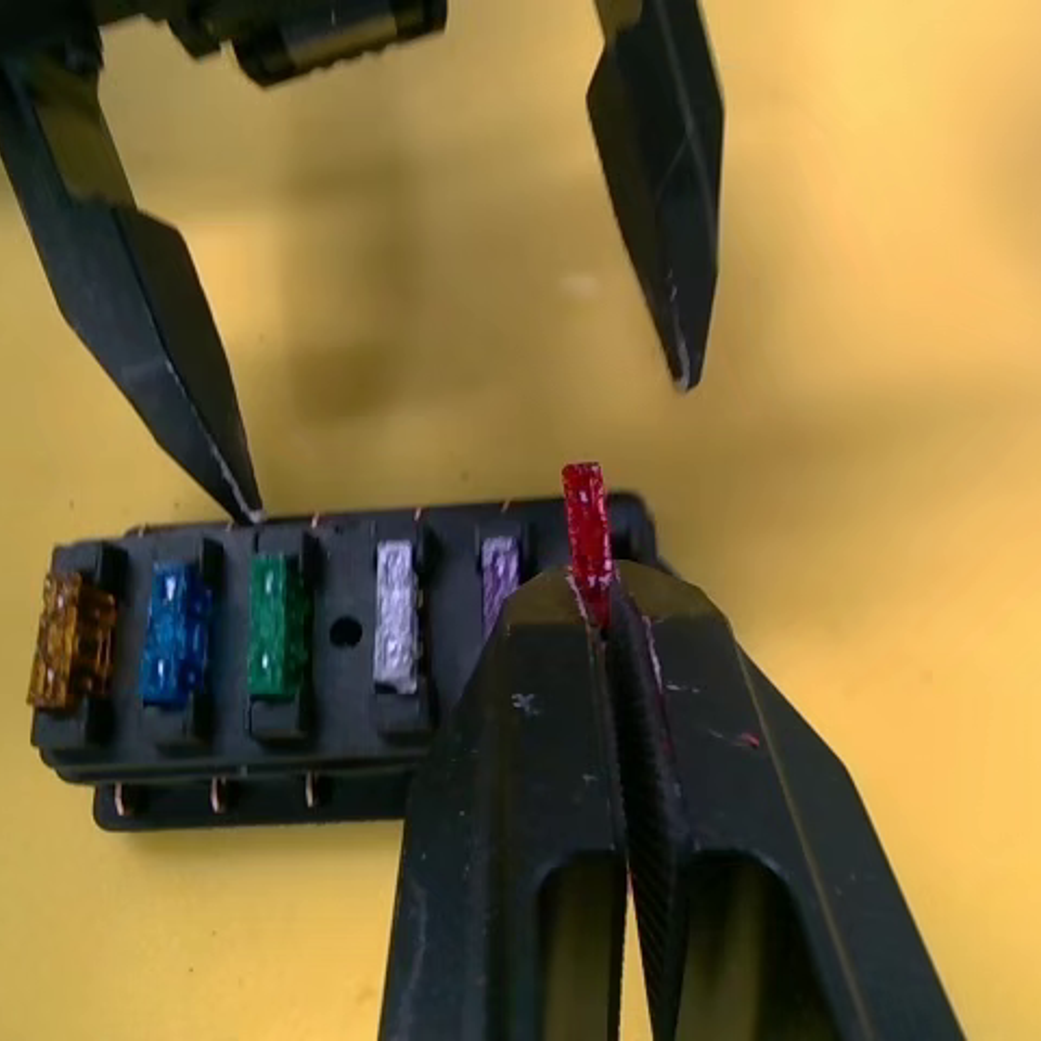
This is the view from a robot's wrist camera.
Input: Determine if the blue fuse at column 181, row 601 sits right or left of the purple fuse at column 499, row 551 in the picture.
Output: left
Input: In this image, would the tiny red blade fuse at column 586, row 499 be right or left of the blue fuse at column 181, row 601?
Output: right
